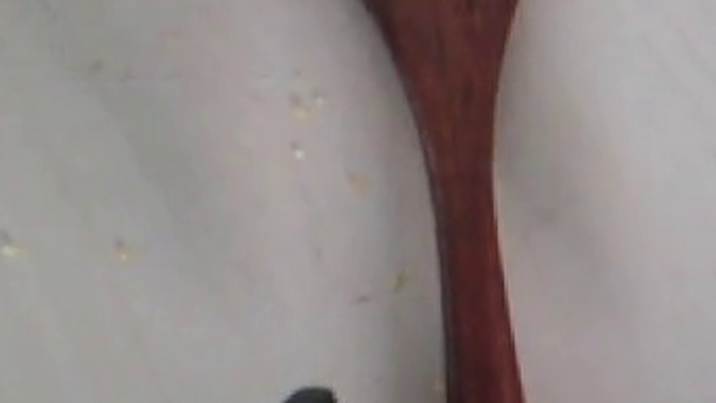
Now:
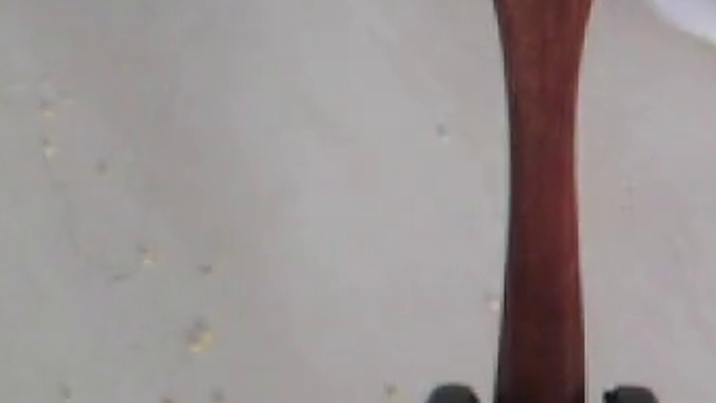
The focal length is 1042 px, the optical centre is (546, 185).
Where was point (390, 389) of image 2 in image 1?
out of view
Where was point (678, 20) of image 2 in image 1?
out of view
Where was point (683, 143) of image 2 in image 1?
out of view
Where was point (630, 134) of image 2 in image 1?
out of view
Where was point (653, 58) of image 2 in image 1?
out of view
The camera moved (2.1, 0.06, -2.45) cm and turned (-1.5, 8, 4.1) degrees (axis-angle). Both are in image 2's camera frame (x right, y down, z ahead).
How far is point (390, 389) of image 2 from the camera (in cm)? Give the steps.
In image 1: out of view, so can't triangulate
Depth by eye ~ 16.6 cm
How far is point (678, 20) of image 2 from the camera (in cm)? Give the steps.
In image 1: out of view, so can't triangulate
Depth by eye ~ 17.8 cm
